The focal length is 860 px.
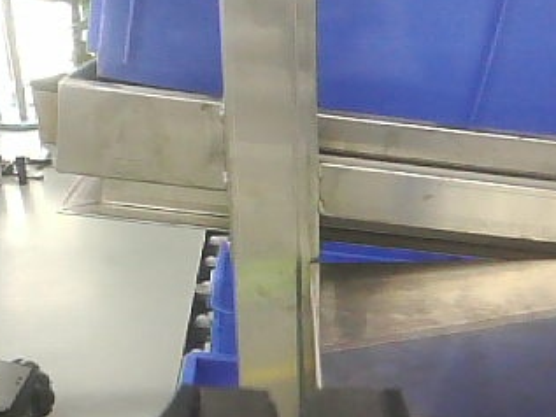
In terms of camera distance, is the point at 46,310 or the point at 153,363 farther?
the point at 46,310

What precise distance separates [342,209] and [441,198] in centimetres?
7.1

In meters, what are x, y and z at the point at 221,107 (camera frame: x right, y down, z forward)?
(-0.039, -0.070, 0.603)

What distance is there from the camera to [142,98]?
60.0 centimetres

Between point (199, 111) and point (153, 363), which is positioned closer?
point (199, 111)

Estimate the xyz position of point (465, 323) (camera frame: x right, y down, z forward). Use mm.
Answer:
(110, 68, 510)

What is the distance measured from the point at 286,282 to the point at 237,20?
17.7cm

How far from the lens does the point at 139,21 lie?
625 mm

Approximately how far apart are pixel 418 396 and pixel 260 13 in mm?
257

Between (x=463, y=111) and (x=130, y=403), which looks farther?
(x=130, y=403)

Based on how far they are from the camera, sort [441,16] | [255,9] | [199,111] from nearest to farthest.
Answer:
[255,9], [199,111], [441,16]

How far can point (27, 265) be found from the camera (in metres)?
2.43

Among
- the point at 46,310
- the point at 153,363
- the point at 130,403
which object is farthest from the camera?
the point at 46,310

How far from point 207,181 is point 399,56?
192 millimetres

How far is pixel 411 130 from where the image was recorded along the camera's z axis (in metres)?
0.64

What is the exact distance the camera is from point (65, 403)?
1.68 m

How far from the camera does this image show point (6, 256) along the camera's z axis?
2499 mm

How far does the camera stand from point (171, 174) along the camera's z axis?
61.5 centimetres

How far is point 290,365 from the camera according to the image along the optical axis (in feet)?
2.00

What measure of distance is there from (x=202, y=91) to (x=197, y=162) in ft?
0.18

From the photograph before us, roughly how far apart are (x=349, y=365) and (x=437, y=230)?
0.647ft

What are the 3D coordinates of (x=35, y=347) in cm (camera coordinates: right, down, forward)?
(-54.0, 31.1, 191.5)

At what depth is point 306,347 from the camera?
554mm
